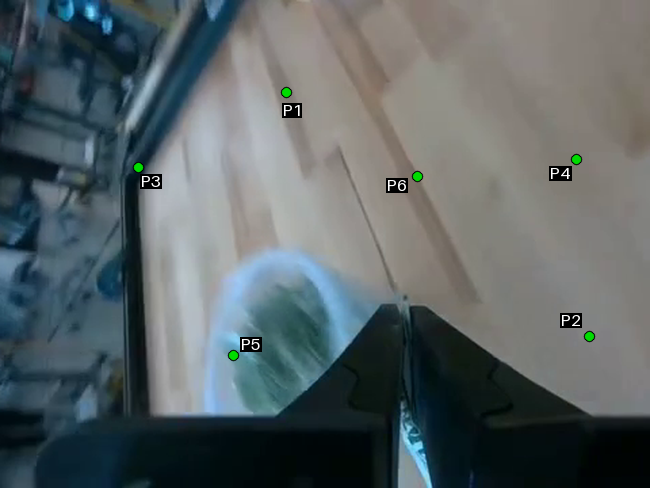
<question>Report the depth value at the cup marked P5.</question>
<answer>19.7 centimeters</answer>
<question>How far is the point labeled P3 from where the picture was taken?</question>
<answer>64.2 centimeters</answer>
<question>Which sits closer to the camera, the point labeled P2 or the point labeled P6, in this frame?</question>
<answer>The point labeled P2</answer>
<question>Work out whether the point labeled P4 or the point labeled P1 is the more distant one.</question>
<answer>The point labeled P1</answer>
